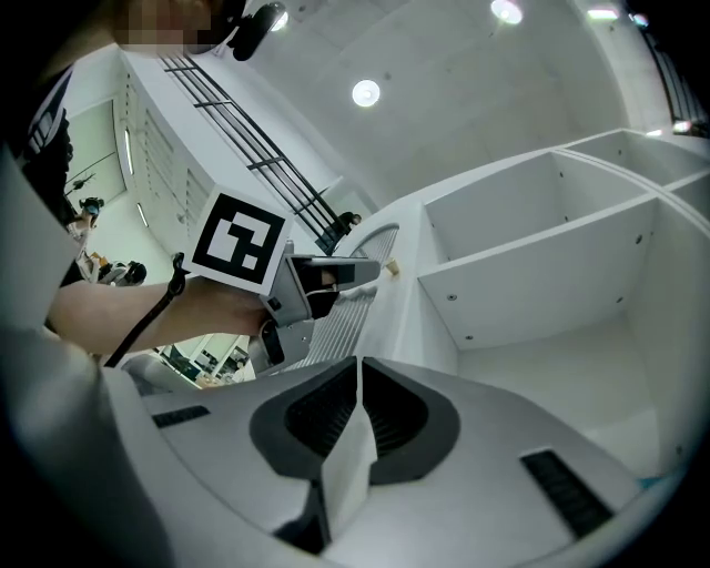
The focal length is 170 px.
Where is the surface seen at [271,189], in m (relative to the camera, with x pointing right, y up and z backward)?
(-1.223, 1.284, -2.047)

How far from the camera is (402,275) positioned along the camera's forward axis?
245mm

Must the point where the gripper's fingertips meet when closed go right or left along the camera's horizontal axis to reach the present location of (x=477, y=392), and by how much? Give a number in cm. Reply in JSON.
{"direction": "right", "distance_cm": 5.9}

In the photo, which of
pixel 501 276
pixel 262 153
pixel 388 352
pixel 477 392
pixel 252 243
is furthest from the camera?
pixel 262 153

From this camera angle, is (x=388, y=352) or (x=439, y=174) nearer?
(x=388, y=352)

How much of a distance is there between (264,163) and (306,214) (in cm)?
98.1

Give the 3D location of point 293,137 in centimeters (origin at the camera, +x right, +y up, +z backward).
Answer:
(-138.2, 307.1, -282.4)

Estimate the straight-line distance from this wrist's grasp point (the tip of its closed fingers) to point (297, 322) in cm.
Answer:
7.2

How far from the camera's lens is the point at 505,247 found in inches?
6.45

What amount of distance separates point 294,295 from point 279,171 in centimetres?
283.1

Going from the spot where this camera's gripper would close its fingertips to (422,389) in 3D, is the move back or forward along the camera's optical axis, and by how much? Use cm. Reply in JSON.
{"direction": "back", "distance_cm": 4.3}

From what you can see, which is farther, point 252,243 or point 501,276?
point 501,276

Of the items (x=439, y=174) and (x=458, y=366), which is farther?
(x=439, y=174)

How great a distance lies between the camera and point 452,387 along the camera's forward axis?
62 millimetres

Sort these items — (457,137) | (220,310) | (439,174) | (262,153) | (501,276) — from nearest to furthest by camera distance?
1. (220,310)
2. (501,276)
3. (262,153)
4. (457,137)
5. (439,174)

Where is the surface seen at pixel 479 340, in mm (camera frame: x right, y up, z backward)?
(244, -120, -282)

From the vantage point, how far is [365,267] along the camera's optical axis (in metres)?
0.189

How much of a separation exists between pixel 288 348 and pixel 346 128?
14.938ft

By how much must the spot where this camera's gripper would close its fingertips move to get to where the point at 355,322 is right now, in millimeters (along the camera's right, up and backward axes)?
(4, -11, -141)

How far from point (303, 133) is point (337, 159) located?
0.990m

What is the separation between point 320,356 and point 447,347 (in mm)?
220

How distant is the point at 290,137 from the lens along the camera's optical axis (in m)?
2.762

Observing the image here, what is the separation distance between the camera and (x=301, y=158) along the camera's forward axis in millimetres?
2874

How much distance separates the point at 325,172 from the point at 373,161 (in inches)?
53.68

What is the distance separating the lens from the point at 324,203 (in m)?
2.645

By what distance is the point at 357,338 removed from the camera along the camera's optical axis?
8.54 inches

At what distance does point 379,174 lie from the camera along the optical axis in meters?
3.969
